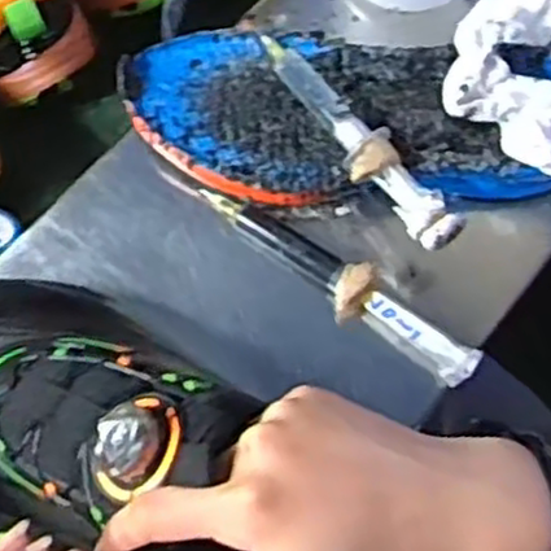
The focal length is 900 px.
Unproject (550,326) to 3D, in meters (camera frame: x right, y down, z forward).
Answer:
(0.339, 0.059, 1.119)

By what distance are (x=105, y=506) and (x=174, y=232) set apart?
17.6 centimetres

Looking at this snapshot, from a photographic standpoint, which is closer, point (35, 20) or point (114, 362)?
point (114, 362)

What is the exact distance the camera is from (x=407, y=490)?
342 millimetres

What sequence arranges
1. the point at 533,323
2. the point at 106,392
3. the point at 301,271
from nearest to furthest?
the point at 106,392 → the point at 301,271 → the point at 533,323

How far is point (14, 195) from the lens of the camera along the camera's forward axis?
0.563 metres

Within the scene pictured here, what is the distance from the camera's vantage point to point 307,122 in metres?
0.512

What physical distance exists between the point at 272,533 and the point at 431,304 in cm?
24.7

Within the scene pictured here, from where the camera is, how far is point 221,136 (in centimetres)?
50.7

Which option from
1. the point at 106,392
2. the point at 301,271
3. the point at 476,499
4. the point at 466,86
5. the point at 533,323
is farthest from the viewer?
the point at 533,323

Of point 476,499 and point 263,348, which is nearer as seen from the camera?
point 476,499

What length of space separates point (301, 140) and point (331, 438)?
0.707ft

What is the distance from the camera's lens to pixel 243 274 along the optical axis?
1.679ft

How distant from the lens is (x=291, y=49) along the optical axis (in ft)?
1.677

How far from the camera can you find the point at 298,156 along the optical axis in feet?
1.682

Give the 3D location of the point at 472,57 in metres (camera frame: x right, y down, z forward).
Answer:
(0.107, -0.117, 0.470)

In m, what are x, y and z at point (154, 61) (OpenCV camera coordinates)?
(-0.072, -0.127, 0.522)

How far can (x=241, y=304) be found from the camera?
50.9 cm

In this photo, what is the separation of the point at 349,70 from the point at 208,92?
0.275ft

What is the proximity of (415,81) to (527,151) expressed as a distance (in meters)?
0.078

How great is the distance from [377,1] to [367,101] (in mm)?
86

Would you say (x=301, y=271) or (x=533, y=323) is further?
(x=533, y=323)

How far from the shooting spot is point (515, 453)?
367mm
